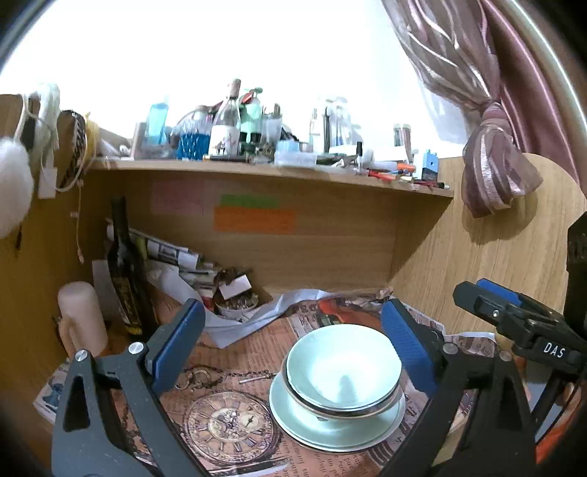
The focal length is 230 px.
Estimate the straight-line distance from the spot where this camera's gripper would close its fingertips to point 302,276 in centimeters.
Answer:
49.0

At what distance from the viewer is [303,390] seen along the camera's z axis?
0.744ft

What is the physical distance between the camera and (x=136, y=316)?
0.308 metres

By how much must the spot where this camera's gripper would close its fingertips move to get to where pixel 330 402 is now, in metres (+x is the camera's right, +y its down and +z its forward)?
(0.048, 0.176, 0.097)

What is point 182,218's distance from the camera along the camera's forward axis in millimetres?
518

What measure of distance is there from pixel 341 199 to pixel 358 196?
0.053 m

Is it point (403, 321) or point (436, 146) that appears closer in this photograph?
point (403, 321)

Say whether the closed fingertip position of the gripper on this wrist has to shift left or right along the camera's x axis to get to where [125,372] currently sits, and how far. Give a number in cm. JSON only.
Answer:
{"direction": "left", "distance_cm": 5.7}

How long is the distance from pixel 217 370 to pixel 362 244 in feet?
1.635

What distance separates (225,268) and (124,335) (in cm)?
31.1

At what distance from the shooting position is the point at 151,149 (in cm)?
32.1

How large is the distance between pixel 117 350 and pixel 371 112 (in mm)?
870

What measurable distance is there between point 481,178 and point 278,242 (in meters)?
0.481

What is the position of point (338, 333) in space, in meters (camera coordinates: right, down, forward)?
(0.067, 0.144, 0.307)

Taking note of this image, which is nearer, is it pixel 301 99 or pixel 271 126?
pixel 271 126

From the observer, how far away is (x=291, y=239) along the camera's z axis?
58.8 centimetres

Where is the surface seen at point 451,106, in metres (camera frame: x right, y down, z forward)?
(0.426, -0.349, 0.418)

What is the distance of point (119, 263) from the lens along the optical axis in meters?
0.292

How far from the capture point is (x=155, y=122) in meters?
0.359

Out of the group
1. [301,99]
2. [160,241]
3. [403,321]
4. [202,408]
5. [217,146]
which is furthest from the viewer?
[301,99]

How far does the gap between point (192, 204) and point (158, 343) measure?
1.661 feet

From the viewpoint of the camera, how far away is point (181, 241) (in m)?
0.528

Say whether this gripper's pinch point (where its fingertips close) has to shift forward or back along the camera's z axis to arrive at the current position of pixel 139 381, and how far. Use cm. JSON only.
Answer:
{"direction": "back", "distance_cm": 8.3}

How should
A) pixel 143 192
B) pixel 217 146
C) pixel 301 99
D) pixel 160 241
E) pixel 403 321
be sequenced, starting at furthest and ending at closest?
pixel 301 99 > pixel 143 192 > pixel 160 241 > pixel 217 146 > pixel 403 321

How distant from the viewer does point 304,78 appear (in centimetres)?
51.8

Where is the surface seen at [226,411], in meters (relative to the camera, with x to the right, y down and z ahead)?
(-0.094, 0.245, 0.235)

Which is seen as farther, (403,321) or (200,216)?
(200,216)
